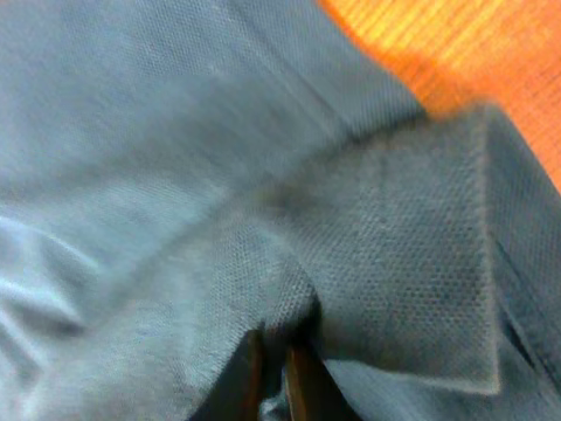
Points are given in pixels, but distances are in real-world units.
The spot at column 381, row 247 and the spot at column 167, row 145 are 0.08 meters apart.
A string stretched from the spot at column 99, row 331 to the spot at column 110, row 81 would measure 0.10 meters.
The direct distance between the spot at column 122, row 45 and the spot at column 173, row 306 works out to 0.09 meters.
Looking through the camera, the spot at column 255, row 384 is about 0.07 meters away.
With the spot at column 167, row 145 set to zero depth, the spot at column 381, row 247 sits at -0.04 meters.
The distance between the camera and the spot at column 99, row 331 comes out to 0.15 meters.
